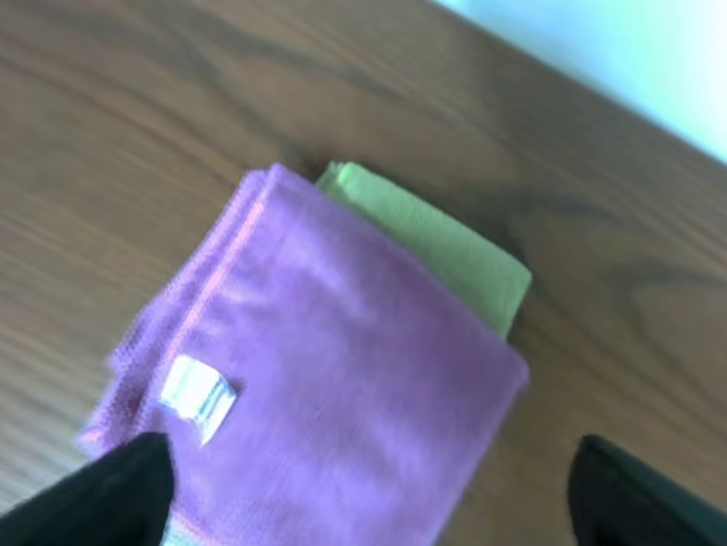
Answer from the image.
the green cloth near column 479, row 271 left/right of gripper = Right.
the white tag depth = 20.9 cm.
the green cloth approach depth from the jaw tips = 16.1 cm.
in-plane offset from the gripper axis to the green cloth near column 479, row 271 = Right 5.7 cm, then down 3.6 cm.
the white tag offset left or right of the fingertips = Left 6.9 cm.
